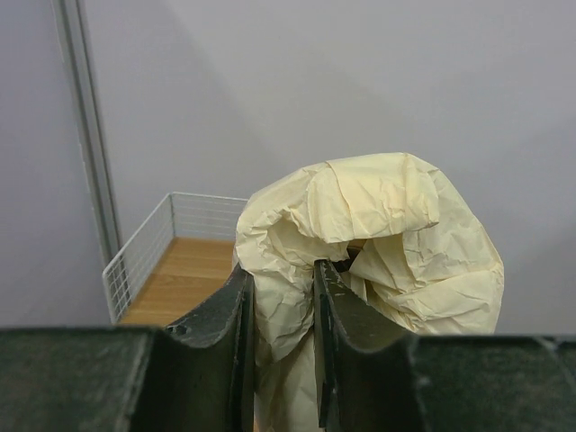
(1) How far off is point (386,256) from whoever took this picture?
Solution: 13.0 centimeters
(2) Order point (137,31) and point (112,172) by distance to the camera: which is closest?
Solution: point (137,31)
(3) Tell me which of point (387,49) and point (295,163) sits nearer to the lens.
Solution: point (387,49)
(4) how far behind point (424,302), depth-wise, is point (468,166)?
Solution: 48.2 centimeters
(5) distance from point (386,256) to point (387,49)?
Solution: 49.8 centimeters
(6) Estimate the real-world distance between point (137,31) and point (112,172).
Solution: 24.9 centimeters
